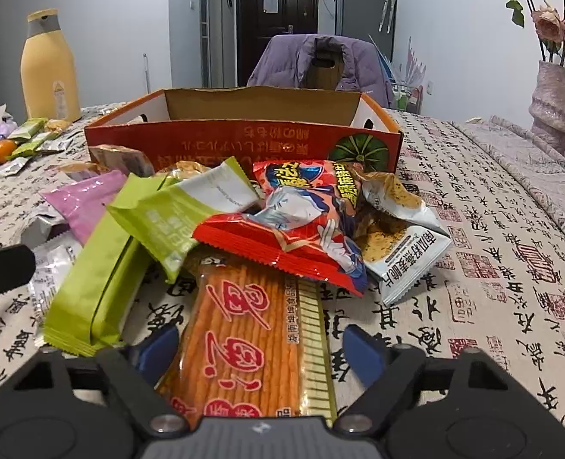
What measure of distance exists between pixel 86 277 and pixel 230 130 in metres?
0.185

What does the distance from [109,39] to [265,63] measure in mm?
2189

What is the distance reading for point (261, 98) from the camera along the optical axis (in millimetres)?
480

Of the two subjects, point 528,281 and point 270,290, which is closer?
point 270,290

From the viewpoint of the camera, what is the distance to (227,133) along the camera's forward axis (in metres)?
0.287

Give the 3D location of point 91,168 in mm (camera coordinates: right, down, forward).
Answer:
(-167, -57, 244)

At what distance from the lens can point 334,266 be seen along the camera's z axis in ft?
0.585

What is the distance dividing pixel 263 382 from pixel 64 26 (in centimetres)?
366.0

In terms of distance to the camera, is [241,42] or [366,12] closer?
[366,12]

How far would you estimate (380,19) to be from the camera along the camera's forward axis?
2472 mm

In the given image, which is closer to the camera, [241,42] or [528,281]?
[528,281]

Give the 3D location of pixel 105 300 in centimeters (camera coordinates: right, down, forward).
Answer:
(-9.5, 3.7, 15.1)

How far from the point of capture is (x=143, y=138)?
0.293 metres

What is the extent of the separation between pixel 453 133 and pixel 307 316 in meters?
0.628

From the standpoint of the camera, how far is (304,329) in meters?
0.163

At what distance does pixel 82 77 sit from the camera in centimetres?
250.1

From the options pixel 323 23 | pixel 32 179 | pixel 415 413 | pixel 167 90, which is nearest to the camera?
pixel 415 413

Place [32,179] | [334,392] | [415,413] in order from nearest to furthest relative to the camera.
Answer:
[415,413] → [334,392] → [32,179]

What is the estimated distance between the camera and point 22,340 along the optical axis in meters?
0.147

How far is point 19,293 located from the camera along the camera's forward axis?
18.0 centimetres

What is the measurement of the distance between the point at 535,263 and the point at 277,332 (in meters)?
0.258

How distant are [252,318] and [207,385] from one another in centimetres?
4.5

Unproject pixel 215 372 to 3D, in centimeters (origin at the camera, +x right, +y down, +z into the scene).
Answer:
(-2.9, 6.2, 12.7)
